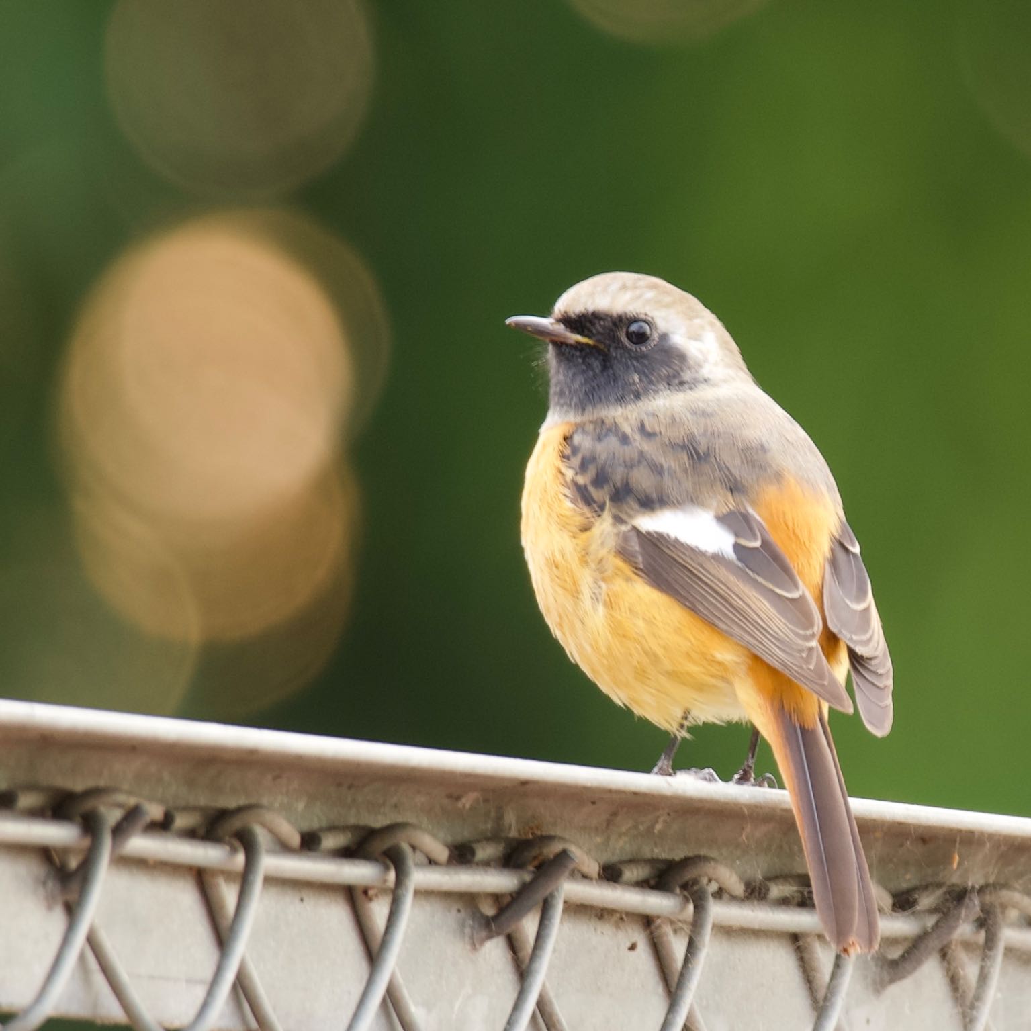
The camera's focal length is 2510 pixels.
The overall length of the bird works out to 13.0 cm.
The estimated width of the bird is 5.7 cm.
